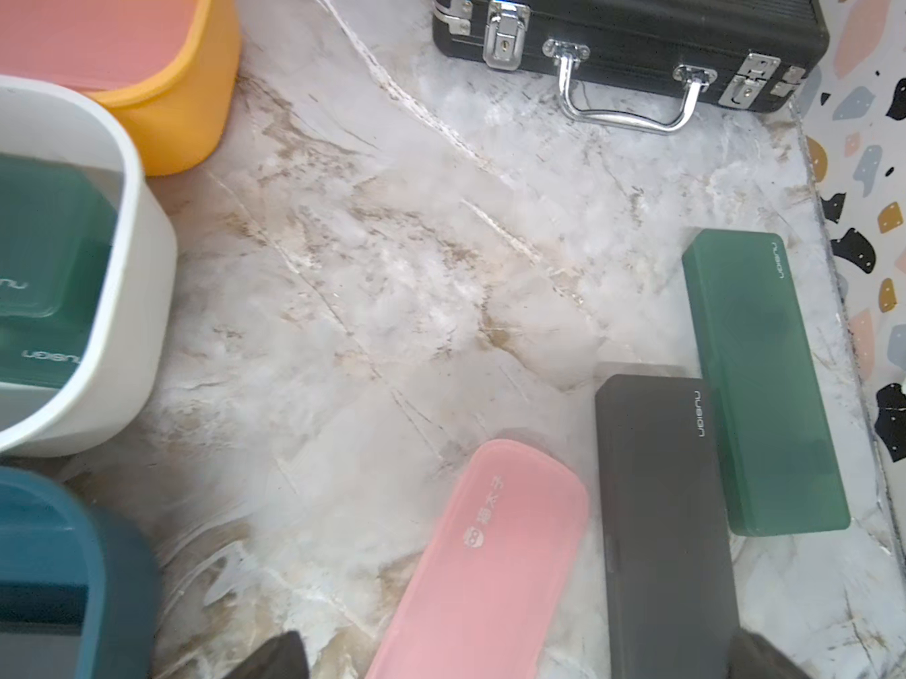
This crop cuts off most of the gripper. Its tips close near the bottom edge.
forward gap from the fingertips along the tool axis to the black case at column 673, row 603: 11.4 cm.
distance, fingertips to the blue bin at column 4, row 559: 26.6 cm.
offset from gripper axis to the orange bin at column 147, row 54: Left: 22.5 cm, then up: 14.0 cm.
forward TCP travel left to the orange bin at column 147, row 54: 26.5 cm.
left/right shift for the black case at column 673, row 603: Right: 8.4 cm.
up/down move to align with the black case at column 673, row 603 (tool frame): Down: 11.7 cm.
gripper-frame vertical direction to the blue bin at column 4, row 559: Down.
